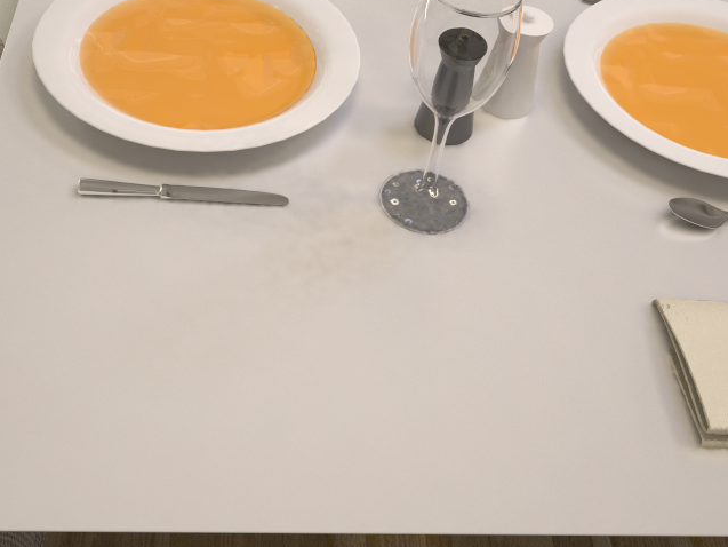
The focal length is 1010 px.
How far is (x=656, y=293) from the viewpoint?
2.92 feet

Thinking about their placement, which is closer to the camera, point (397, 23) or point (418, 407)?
point (418, 407)

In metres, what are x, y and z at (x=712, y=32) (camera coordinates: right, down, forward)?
(0.40, -0.27, 1.15)

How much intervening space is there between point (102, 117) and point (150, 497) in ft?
1.20

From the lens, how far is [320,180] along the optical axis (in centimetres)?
93

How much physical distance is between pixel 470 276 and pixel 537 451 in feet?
0.57

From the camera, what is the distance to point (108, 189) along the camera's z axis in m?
0.88

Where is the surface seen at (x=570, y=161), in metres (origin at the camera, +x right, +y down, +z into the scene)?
(0.20, -0.11, 0.99)

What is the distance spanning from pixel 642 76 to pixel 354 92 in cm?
31

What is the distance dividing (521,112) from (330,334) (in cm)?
35

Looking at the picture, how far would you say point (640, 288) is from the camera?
0.89 m

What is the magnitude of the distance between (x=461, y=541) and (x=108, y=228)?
901mm

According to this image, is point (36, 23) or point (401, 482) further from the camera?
point (36, 23)

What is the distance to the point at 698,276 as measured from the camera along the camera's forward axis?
0.91 meters

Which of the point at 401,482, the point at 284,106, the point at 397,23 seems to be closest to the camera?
the point at 401,482

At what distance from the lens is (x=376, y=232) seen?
35.2 inches

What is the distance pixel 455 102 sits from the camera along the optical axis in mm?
796

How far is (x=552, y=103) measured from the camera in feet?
3.46

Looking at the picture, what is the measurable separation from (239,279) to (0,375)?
20cm

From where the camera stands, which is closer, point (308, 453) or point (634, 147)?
point (308, 453)

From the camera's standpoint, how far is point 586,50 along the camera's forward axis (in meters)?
1.07

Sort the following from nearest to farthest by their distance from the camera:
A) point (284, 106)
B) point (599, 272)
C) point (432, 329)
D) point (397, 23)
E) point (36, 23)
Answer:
point (432, 329) → point (599, 272) → point (284, 106) → point (36, 23) → point (397, 23)

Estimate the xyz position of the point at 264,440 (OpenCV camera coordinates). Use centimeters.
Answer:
(-7, 12, 74)
